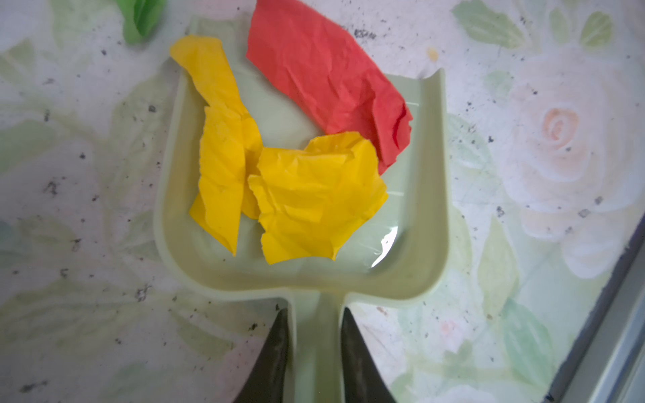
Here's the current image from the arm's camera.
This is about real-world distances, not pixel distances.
the point at x=181, y=365–the point at x=309, y=53 distance: 0.143 m
the point at x=202, y=176–the point at x=425, y=103 distance: 0.120 m
the point at x=140, y=383–the point at x=519, y=185 distance: 0.218 m
the point at x=309, y=53 distance to camera: 0.104 m
camera-to-point at x=140, y=383 distance: 0.097 m
further back: the point at x=425, y=103 or the point at x=202, y=176: The point at x=425, y=103
the point at x=584, y=256 depth estimate: 0.139 m
